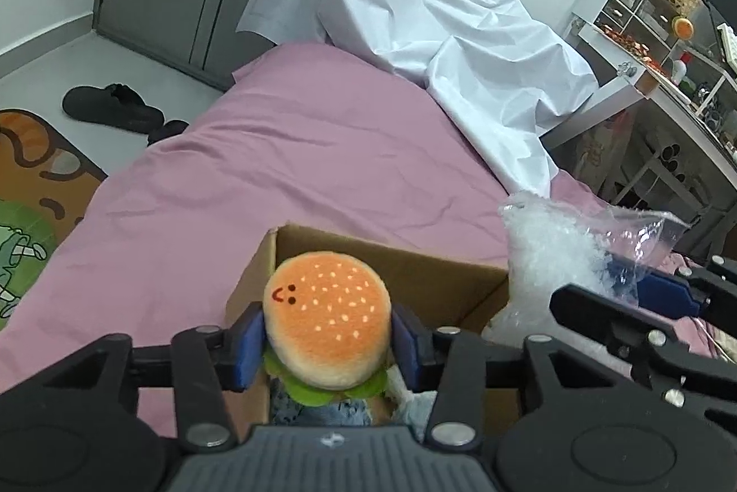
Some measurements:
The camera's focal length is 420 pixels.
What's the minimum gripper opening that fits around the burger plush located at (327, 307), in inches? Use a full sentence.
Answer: The physical width of the burger plush located at (327, 307) comes out to 1.6 in.
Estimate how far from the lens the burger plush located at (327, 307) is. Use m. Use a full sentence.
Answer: From where the picture was taken, the burger plush located at (327, 307) is about 0.130 m away.
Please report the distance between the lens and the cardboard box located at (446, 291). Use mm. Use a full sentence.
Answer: The cardboard box located at (446, 291) is at a depth of 251 mm.
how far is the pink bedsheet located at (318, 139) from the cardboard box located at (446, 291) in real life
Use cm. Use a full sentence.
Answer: The cardboard box located at (446, 291) and the pink bedsheet located at (318, 139) sit about 22.9 cm from each other.
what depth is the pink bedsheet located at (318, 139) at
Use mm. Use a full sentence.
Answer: From the viewpoint of this photo, the pink bedsheet located at (318, 139) is 424 mm away.
